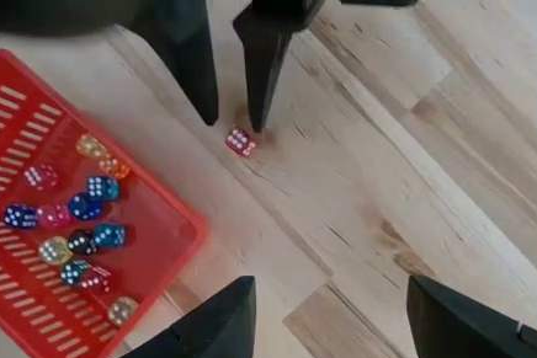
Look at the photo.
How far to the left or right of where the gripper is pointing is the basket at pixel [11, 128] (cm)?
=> Looks like 18.6 cm left.
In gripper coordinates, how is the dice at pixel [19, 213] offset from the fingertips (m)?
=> The fingertips will meet the dice at pixel [19, 213] after a gripper-frame move of 0.190 m left, 0.029 m down and 0.142 m forward.
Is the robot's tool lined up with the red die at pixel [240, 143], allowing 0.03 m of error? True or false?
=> false
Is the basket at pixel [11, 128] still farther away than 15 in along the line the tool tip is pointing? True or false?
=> false
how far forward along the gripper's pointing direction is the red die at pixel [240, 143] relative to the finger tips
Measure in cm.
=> About 14.2 cm, forward only.
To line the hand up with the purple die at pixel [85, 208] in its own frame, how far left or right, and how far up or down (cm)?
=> The in-plane displacement from the gripper axis to the purple die at pixel [85, 208] amounts to 14.4 cm left and 2.4 cm down.
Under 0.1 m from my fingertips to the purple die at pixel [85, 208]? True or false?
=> false
